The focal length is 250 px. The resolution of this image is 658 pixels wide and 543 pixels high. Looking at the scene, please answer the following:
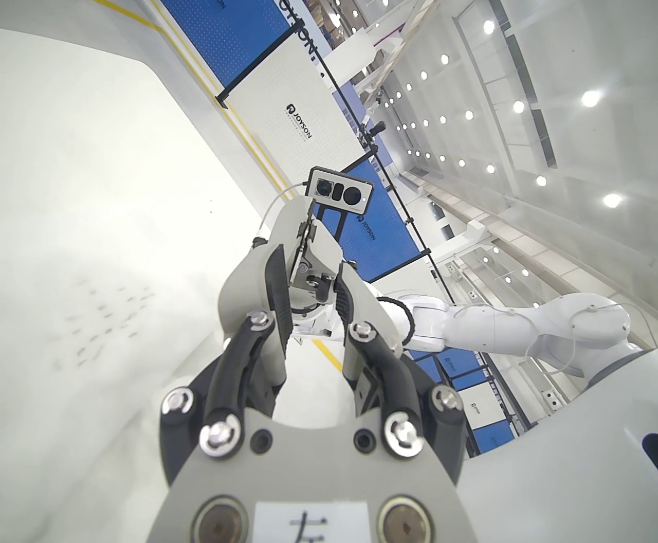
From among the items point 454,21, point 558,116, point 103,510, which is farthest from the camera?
point 454,21

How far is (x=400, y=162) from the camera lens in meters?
7.25

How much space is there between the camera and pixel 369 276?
3.53 m

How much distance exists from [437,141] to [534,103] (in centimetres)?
288.5

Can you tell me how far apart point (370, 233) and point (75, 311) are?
304.4 centimetres

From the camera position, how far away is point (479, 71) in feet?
14.61

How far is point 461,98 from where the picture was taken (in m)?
5.15

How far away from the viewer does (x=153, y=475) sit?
208 mm

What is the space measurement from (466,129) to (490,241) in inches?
106.71

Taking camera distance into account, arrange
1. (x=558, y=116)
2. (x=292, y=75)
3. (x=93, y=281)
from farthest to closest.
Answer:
1. (x=558, y=116)
2. (x=292, y=75)
3. (x=93, y=281)

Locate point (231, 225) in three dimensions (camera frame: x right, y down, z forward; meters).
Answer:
(-0.183, -0.094, 0.506)

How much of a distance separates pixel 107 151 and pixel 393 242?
309.0cm

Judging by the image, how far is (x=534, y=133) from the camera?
13.622 ft

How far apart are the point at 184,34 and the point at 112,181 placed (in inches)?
123.17

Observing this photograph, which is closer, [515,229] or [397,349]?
[397,349]

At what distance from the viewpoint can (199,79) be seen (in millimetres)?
2440

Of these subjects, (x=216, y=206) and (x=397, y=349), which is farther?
(x=216, y=206)

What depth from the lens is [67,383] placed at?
0.602ft

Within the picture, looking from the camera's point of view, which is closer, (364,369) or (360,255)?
(364,369)

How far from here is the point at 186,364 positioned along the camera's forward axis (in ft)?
0.94

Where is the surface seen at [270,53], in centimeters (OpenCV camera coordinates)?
(-48.2, -213.2, 230.1)

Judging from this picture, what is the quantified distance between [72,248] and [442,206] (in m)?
7.54

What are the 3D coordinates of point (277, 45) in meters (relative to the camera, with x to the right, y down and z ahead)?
(-0.411, -2.179, 2.263)
